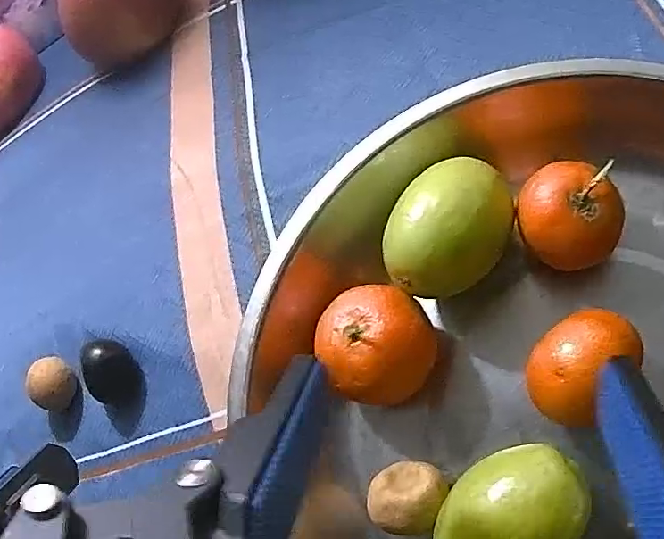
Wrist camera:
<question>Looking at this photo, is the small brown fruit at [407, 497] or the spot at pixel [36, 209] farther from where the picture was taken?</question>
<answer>spot at pixel [36, 209]</answer>
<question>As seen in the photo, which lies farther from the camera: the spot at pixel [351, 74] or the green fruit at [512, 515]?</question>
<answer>spot at pixel [351, 74]</answer>
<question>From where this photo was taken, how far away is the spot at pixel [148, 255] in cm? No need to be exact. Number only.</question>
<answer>25</answer>
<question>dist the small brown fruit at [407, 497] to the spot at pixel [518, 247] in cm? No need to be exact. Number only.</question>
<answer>10</answer>
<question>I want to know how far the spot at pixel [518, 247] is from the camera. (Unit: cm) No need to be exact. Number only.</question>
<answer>19</answer>
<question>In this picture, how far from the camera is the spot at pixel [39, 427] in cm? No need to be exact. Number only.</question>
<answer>25</answer>
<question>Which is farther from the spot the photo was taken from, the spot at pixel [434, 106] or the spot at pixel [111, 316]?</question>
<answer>spot at pixel [111, 316]</answer>
